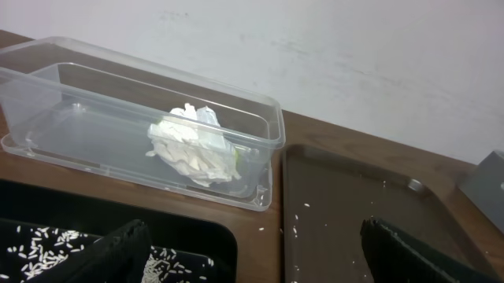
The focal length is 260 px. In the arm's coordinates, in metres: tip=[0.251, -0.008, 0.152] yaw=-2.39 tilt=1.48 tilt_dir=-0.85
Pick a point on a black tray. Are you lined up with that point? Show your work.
Black tray: at (35, 207)
Spot straight below the gripper: below the image
Gap right in the image ~ -0.159 m
Gap up in the image ~ 0.101 m
Image right, in the arm's axes = (cos(yaw), sin(yaw)) = (cos(-2.39), sin(-2.39)) = (-0.731, -0.683)
Image up, in the arm's axes = (-sin(yaw), cos(yaw)) = (0.683, -0.731)
Move = gap right * image right + gap up * image up = -0.159 * (-0.731, -0.683) + 0.101 * (0.683, -0.731) = (0.185, 0.035) m
Goal = tip + move = (0.251, -0.008) + (0.185, 0.035) = (0.436, 0.027) m
Distance to move = sqrt(0.185**2 + 0.035**2) = 0.188 m
Lined up (within 0.02 m)? 0.188 >= 0.02, so no
